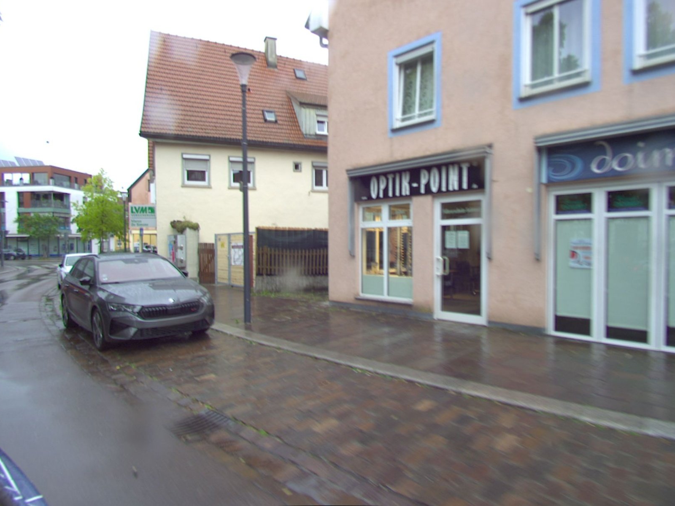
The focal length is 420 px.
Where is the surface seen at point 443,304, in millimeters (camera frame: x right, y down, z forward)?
(1979, 936, 7868)

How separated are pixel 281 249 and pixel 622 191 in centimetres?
925

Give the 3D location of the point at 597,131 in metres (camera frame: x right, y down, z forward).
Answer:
(3.59, -1.64, 5.86)

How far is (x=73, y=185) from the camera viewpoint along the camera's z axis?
62.5 meters

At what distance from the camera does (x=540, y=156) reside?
20.9 feet

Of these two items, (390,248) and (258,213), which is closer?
(390,248)

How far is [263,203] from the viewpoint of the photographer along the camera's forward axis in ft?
59.6

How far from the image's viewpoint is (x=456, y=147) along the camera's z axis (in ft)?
24.0

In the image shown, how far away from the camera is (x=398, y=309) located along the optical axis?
854 centimetres

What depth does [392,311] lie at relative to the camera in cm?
850

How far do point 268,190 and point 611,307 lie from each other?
14381 mm

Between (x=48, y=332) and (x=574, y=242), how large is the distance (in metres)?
9.00

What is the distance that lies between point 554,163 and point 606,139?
71 centimetres

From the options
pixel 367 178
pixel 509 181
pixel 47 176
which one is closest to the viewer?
pixel 509 181

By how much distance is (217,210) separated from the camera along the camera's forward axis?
57.5ft

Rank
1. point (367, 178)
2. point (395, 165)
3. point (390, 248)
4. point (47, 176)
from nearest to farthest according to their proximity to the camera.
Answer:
point (395, 165), point (367, 178), point (390, 248), point (47, 176)

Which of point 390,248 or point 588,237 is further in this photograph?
point 390,248

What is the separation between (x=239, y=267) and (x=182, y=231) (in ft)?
12.5

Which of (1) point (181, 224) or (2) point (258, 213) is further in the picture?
(2) point (258, 213)

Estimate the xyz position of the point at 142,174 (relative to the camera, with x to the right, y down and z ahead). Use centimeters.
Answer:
(-2405, -946, 5178)

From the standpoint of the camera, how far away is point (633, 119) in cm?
552

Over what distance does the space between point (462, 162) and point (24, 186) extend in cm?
6983

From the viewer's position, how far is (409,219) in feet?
27.5
